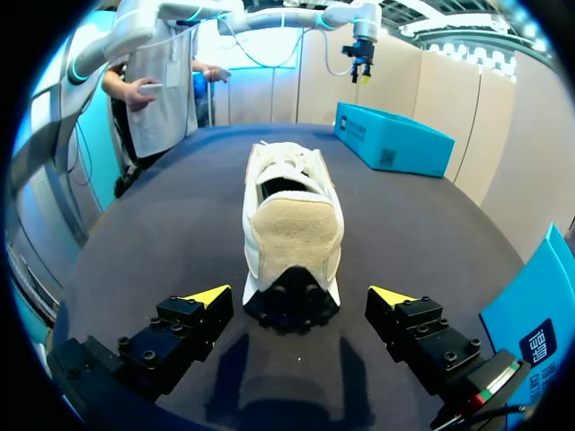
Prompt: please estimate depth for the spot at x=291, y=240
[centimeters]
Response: Close to 10.7 cm.

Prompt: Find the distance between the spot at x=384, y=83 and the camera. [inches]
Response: It's roughly 61.6 in from the lens.

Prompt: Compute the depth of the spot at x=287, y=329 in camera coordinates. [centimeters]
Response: 15.3 cm, roughly.

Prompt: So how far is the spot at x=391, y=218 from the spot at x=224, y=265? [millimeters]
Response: Roughly 265 mm in a straight line.

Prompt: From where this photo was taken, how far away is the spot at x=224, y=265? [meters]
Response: 0.205 m or so.

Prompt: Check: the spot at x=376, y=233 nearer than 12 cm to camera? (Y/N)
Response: N

